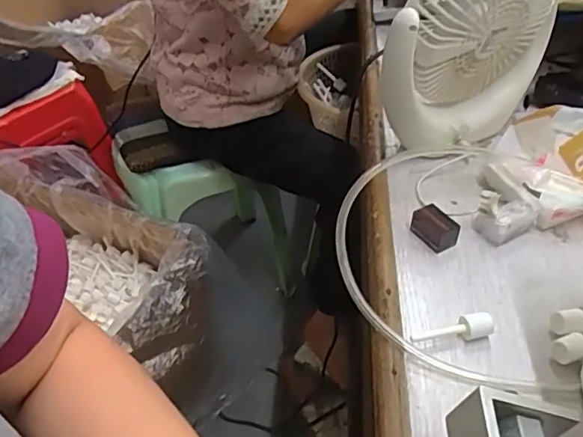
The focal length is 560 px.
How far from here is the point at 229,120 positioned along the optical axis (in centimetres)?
97.5

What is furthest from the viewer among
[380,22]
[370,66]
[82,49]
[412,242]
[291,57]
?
[82,49]

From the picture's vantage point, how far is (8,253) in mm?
254

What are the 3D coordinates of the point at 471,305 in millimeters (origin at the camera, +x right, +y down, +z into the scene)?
(148, 72, 457)

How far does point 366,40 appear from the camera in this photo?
2.646ft

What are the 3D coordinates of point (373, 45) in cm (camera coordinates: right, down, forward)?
(11.7, -24.9, 79.8)

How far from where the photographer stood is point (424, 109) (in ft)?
1.899

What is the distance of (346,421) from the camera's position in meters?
1.087

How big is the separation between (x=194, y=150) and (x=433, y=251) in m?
0.683

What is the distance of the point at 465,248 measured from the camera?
50.8 cm

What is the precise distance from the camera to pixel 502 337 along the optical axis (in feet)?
1.411

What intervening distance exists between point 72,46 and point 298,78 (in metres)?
0.713

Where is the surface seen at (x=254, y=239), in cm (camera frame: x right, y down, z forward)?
(-10.5, 5.9, 159.0)

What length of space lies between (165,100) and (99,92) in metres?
0.408

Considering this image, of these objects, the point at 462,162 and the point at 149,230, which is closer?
the point at 462,162

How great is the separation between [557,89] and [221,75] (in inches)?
20.24

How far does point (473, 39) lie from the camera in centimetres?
51.8

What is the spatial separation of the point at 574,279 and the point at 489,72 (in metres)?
0.242

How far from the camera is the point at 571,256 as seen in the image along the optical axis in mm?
499

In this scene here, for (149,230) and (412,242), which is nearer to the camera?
(412,242)

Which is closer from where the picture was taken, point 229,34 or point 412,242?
point 412,242

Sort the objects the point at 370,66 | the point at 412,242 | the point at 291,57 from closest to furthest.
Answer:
1. the point at 412,242
2. the point at 370,66
3. the point at 291,57

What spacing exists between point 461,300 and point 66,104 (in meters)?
1.129
